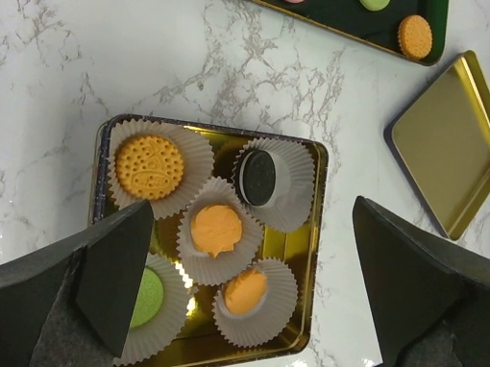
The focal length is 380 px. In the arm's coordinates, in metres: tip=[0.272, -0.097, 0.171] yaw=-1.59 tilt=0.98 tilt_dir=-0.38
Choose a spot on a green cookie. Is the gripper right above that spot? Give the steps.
Green cookie: pixel (149, 301)
Going straight down, the gripper lands at: (160, 189)
Error right in the picture ≈ -0.007 m
Error up in the picture ≈ -0.083 m
Picture right, in the arm's axes = (cos(yaw), sin(yaw)) = (cos(-1.59), sin(-1.59)) = (-0.019, -1.000)
Picture up, in the arm's axes = (-sin(yaw), cos(yaw)) = (1.000, -0.019)
Move = error right × picture right + error up × picture up = -0.007 × (-0.019, -1.000) + (-0.083) × (1.000, -0.019) = (-0.083, 0.009) m
New position = tip + move = (0.272, -0.097) + (-0.083, 0.009) = (0.189, -0.088) m
Distance to move = √((-0.083)² + 0.009²) = 0.083 m
Lined up (within 0.02 m)? 0.083 ≥ 0.02, so no
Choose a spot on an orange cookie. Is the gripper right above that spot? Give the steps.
Orange cookie: pixel (149, 161)
Going straight down, the gripper lands at: (160, 189)
Error right in the picture ≈ -0.008 m
Error up in the picture ≈ 0.020 m
Picture right, in the arm's axes = (cos(yaw), sin(yaw)) = (cos(-1.59), sin(-1.59)) = (-0.019, -1.000)
Picture up, in the arm's axes = (-sin(yaw), cos(yaw)) = (1.000, -0.019)
Move = error right × picture right + error up × picture up = -0.008 × (-0.019, -1.000) + 0.020 × (1.000, -0.019) = (0.020, 0.008) m
New position = tip + move = (0.272, -0.097) + (0.020, 0.008) = (0.292, -0.089) m
Distance to move = √(0.020² + 0.008²) = 0.022 m
Lined up (within 0.02 m)? 0.022 ≥ 0.02, so no
